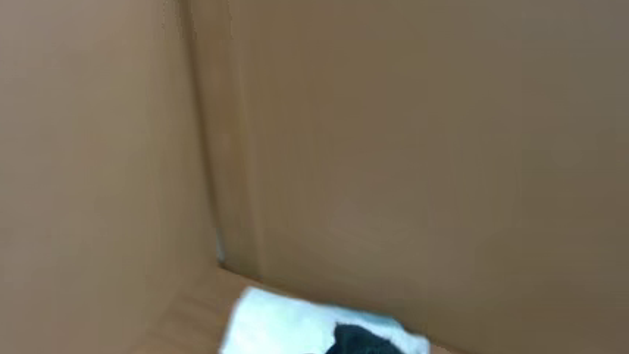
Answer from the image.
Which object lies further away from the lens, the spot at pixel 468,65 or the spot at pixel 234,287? the spot at pixel 234,287
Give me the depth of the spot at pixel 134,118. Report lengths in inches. 26.9 inches
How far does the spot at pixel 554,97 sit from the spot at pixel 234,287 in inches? 25.8 inches
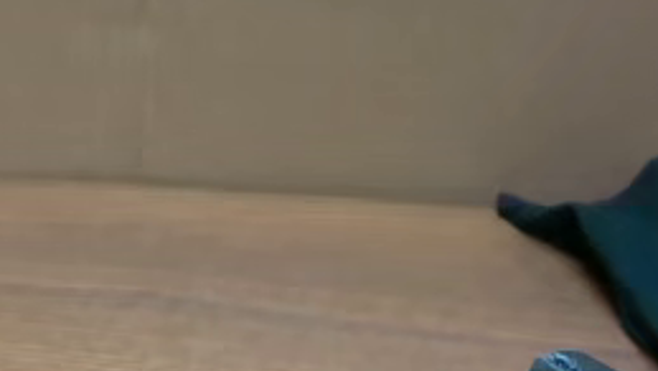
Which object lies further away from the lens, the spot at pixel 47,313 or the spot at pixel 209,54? the spot at pixel 209,54
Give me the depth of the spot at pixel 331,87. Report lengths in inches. 24.6 inches
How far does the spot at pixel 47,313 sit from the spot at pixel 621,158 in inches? 16.9 inches
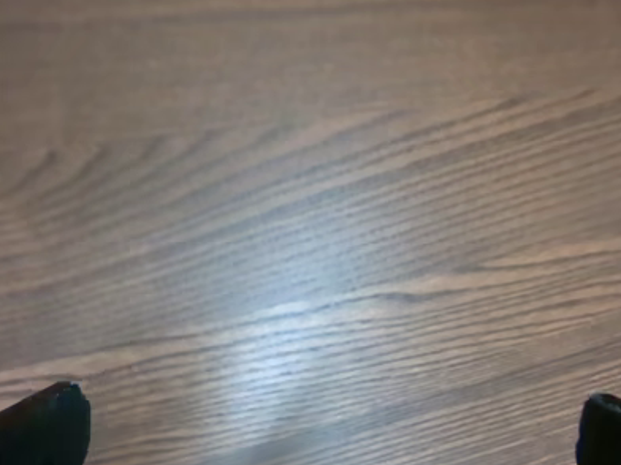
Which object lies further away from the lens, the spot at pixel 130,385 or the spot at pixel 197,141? the spot at pixel 197,141
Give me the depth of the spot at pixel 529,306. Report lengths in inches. 13.4 inches
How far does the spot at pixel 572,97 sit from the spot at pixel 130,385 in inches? 15.0 inches
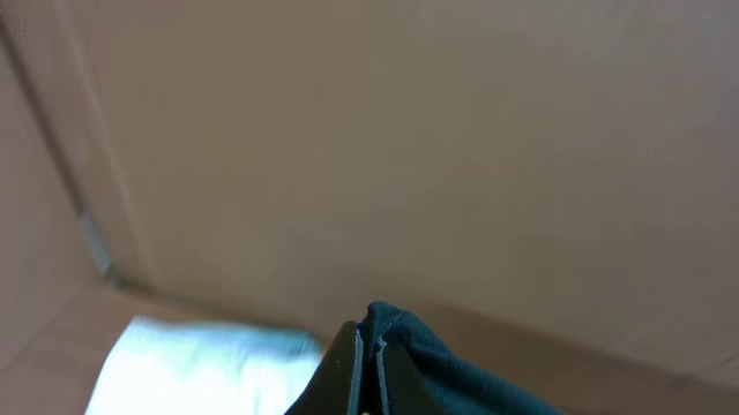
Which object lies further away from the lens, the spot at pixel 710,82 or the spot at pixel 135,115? the spot at pixel 135,115
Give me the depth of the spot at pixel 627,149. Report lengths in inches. 12.3 inches
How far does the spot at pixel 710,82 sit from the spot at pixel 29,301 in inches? 32.2 inches
